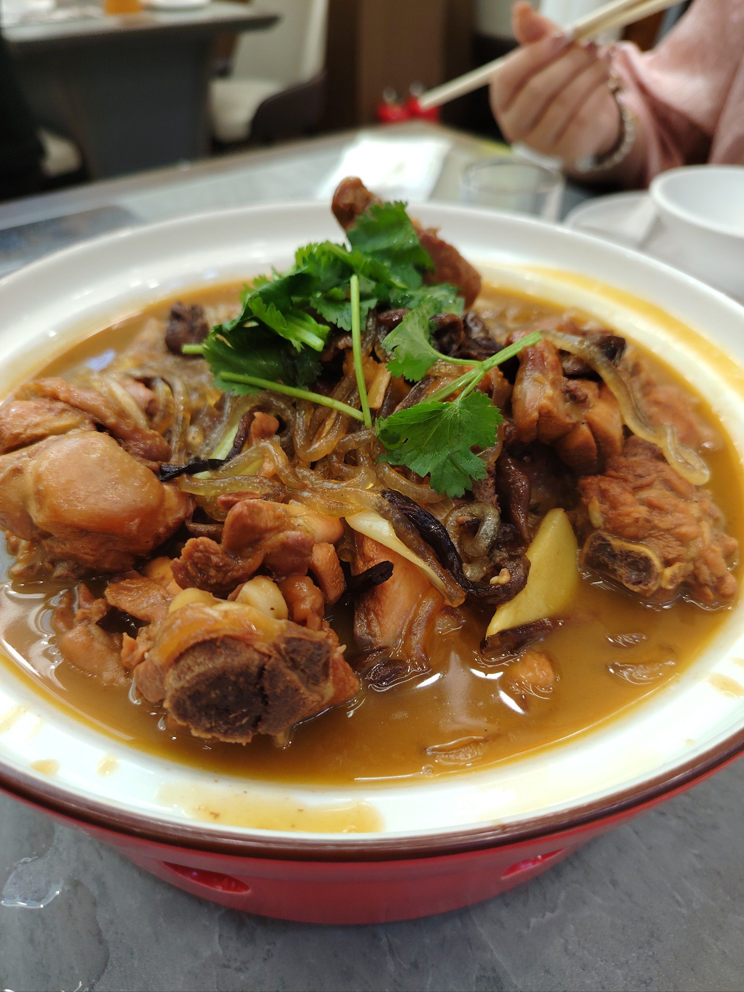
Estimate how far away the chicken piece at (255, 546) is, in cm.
17.6
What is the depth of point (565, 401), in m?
0.20
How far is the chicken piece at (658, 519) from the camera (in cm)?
19.3
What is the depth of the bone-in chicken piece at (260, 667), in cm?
15.9
